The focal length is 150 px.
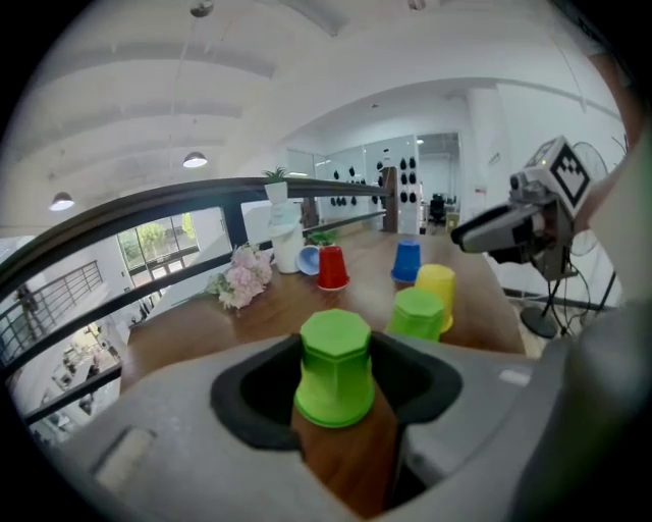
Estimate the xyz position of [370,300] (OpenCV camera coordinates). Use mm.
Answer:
(66, 73, 265)

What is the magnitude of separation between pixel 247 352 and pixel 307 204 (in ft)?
8.593

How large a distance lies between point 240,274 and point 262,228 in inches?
13.02

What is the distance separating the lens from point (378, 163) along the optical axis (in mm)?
3221

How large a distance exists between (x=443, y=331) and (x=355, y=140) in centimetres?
428.9

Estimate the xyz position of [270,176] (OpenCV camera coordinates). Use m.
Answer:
(-0.151, -0.199, 0.332)

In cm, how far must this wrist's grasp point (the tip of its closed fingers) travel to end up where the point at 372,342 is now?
2.8

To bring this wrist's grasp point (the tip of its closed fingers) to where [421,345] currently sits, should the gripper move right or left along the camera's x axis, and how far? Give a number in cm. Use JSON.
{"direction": "right", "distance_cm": 3.6}

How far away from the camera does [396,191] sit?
1655mm

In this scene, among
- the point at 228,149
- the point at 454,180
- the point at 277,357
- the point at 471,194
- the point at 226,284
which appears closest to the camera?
the point at 277,357

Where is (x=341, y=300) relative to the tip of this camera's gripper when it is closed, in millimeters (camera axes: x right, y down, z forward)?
(8, 21, 164)

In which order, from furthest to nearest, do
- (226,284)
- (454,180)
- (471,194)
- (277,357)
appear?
1. (454,180)
2. (471,194)
3. (226,284)
4. (277,357)

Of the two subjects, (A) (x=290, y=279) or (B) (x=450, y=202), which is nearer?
(A) (x=290, y=279)

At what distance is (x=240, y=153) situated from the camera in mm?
3086

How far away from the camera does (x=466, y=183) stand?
2060 mm

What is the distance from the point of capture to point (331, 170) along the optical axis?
400.8 centimetres

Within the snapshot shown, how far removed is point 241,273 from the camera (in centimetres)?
26.3

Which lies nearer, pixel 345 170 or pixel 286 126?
pixel 286 126

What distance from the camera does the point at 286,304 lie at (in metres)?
0.273

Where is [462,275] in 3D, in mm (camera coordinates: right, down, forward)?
(304, 40, 301)

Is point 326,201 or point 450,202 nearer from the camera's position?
point 450,202

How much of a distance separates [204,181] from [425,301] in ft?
1.795

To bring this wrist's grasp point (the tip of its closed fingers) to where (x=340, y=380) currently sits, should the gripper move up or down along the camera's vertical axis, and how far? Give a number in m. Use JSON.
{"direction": "down", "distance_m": 0.022}

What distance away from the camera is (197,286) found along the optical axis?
1.194 feet

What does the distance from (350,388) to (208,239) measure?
18.556 ft

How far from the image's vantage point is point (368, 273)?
36.6 cm

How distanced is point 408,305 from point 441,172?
417.0 cm
